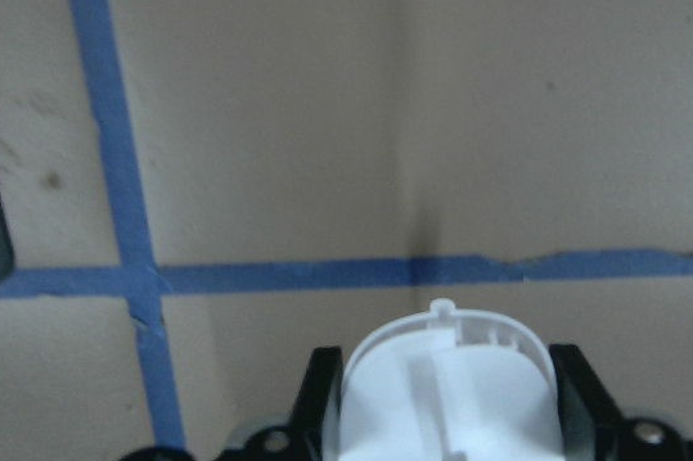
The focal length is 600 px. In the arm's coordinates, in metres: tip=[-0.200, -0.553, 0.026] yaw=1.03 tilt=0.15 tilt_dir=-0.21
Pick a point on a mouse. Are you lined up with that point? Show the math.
Mouse: at (442, 394)
Going straight down, the gripper lands at: (443, 376)
Gap right in the image ~ -0.003 m
Gap up in the image ~ 0.010 m (measured in the arm's xy plane; from this camera angle, the point appears below the landing spot)
Image right, in the arm's axes = (cos(yaw), sin(yaw)) = (cos(1.03), sin(1.03)) = (0.515, 0.857)
Image up, in the arm's axes = (-sin(yaw), cos(yaw)) = (-0.857, 0.515)
Move = gap right * image right + gap up * image up = -0.003 * (0.515, 0.857) + 0.010 * (-0.857, 0.515) = (-0.010, 0.003) m
New position = tip + move = (-0.200, -0.553) + (-0.010, 0.003) = (-0.210, -0.550) m
Distance to move = sqrt((-0.010)**2 + 0.003**2) = 0.010 m
Lined up (within 0.02 m)? 0.010 < 0.02, so yes
